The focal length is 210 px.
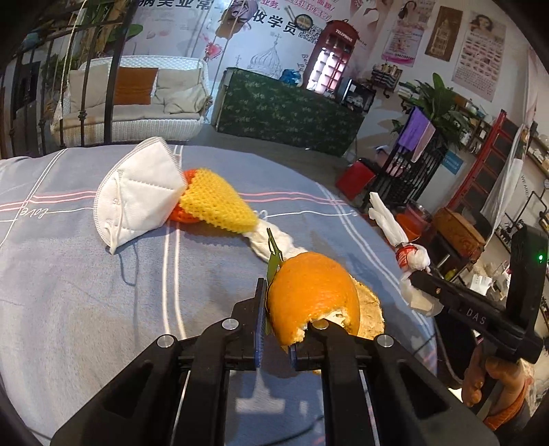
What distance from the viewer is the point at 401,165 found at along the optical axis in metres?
1.479

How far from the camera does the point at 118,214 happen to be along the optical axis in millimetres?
168

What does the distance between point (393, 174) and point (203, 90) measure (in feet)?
5.283

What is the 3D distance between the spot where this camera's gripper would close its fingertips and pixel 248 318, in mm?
49

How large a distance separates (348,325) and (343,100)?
3008 mm

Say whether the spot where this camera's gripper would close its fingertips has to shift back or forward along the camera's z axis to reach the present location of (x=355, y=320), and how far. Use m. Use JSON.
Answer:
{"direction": "back", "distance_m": 0.042}

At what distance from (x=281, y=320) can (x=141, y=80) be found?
183.3 cm

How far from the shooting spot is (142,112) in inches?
39.79

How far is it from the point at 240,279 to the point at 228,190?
0.120 metres

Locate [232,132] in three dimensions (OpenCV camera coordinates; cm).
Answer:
(-46.9, -105.9, 206.9)

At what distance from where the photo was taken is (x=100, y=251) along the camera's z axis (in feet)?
0.579

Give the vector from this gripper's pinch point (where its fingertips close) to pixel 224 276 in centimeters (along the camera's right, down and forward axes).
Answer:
(-5.5, 1.4, 9.0)

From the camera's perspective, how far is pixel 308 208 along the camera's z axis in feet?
1.255

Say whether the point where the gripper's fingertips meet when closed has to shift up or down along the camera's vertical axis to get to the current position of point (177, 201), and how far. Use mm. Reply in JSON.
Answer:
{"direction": "up", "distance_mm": 68}

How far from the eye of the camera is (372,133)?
2478 mm

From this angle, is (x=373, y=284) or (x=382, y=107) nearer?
(x=373, y=284)

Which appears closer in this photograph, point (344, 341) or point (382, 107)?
point (344, 341)

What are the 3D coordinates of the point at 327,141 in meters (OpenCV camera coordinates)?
(0.691, -1.192, 2.594)

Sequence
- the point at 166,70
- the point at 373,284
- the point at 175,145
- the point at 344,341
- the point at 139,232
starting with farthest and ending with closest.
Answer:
the point at 166,70 > the point at 175,145 > the point at 373,284 > the point at 139,232 > the point at 344,341

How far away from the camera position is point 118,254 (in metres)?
0.186

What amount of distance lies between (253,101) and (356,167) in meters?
1.255

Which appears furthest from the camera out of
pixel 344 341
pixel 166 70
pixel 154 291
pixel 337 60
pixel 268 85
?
pixel 337 60

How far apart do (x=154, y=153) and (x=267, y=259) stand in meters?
0.178

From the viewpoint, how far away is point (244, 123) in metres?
2.046

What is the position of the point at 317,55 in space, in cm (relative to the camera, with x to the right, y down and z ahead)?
(54.9, -228.3, 198.9)

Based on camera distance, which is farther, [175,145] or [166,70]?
[166,70]

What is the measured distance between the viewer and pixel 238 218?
0.253 metres
